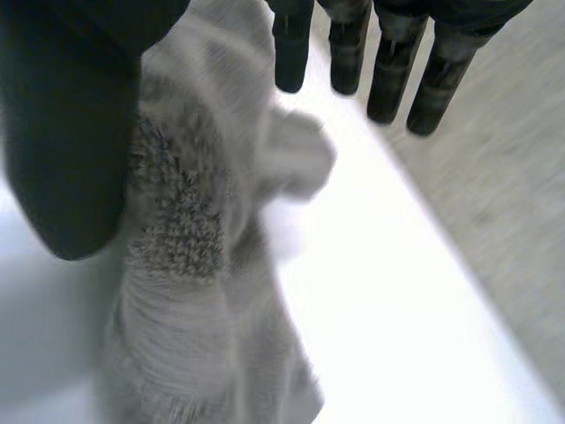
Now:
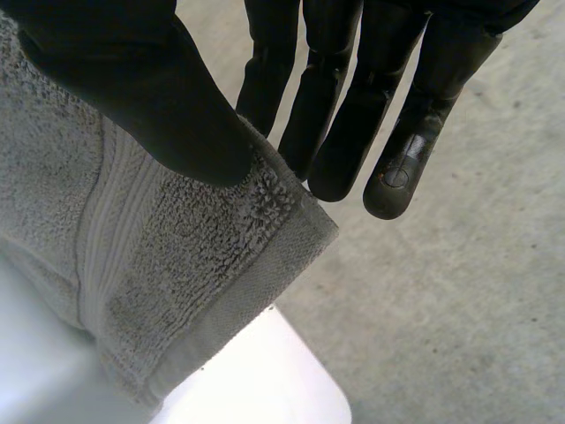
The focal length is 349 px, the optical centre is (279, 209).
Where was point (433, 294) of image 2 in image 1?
out of view
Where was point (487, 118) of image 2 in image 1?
out of view
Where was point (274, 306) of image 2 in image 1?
[502, 326]
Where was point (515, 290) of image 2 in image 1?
out of view
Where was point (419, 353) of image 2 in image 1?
out of view
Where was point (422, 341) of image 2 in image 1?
out of view
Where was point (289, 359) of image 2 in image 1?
[534, 402]
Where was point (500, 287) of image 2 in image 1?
out of view
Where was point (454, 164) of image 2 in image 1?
out of view
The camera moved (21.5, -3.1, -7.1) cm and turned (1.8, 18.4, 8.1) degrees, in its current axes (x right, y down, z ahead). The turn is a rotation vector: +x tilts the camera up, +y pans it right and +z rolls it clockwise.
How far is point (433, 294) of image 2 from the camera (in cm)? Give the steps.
Same point in image 1: out of view, so can't triangulate
Depth by eye ~ 66.0 cm
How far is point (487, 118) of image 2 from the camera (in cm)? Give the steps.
Same point in image 1: out of view, so can't triangulate
Depth by eye ~ 60.3 cm
